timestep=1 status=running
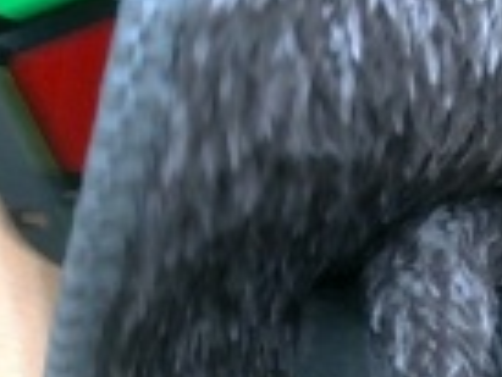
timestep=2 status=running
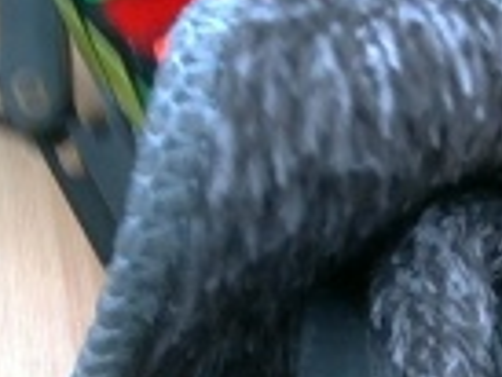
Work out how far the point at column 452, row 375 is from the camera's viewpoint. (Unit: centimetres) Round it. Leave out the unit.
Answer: 8
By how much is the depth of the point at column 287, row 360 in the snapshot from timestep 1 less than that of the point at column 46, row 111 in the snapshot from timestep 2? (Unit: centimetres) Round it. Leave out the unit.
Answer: 4
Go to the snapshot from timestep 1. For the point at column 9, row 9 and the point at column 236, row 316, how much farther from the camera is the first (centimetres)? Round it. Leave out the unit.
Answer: 4
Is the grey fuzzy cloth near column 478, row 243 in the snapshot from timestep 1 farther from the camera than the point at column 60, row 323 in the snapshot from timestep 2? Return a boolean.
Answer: False
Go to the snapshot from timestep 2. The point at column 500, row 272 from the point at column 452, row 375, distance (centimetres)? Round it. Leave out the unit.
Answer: 2
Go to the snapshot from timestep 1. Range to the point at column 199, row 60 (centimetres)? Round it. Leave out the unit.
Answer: 8
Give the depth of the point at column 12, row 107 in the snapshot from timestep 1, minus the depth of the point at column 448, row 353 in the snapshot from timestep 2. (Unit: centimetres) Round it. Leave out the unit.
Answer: 5
